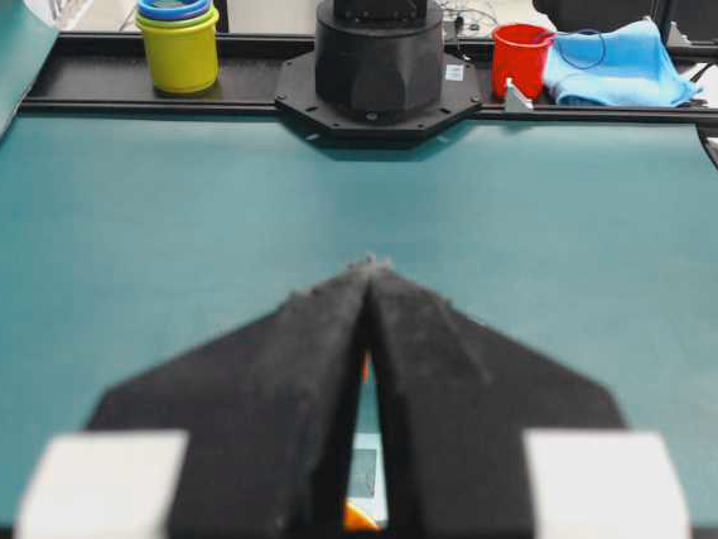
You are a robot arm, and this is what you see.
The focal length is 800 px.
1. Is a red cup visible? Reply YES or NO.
YES
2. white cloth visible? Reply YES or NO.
NO
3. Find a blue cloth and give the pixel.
<616, 66>
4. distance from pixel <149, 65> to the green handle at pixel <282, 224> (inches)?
I can't see the green handle here.
